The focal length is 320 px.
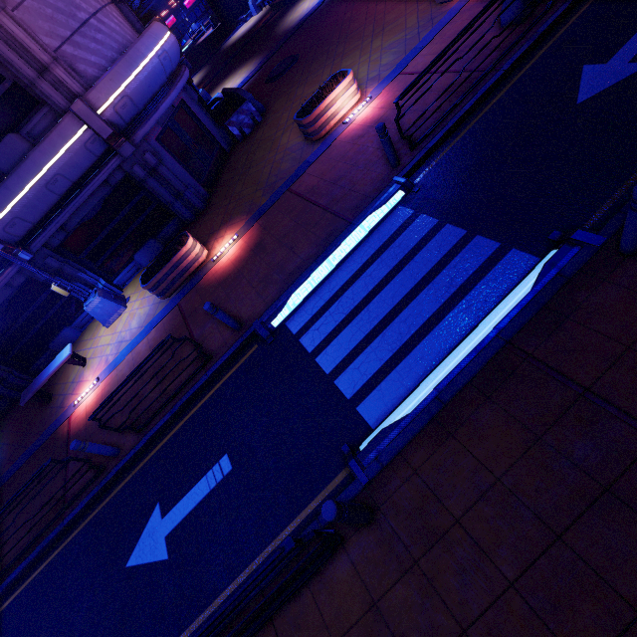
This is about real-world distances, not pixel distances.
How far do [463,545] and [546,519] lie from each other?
0.95 metres

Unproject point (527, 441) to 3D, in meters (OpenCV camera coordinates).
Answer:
(2.52, 1.48, 3.84)

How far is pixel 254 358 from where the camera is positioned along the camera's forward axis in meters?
7.32

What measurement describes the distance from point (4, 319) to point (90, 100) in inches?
337

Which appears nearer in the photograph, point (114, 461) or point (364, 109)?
point (114, 461)

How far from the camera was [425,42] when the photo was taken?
1004 cm

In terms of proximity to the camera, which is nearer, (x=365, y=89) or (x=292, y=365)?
(x=292, y=365)

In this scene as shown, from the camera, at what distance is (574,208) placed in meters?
5.14

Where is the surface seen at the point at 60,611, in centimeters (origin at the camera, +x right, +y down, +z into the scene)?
(-537, 609, 662)

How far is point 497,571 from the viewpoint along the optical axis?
3.43m

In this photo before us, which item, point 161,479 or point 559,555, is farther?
point 161,479

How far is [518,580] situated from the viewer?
332cm

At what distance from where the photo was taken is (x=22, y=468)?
10109mm

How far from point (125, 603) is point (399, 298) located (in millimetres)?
7621

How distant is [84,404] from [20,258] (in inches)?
202

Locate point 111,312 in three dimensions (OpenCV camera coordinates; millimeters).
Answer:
(-7665, -240, 11820)

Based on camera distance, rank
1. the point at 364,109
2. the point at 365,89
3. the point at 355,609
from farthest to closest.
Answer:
1. the point at 365,89
2. the point at 364,109
3. the point at 355,609

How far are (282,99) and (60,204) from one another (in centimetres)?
1011

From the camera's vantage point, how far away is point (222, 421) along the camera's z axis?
22.6 feet

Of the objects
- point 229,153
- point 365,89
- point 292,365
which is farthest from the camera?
point 229,153

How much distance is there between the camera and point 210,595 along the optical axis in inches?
202

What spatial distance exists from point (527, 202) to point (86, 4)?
13.3 m

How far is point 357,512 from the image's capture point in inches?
155
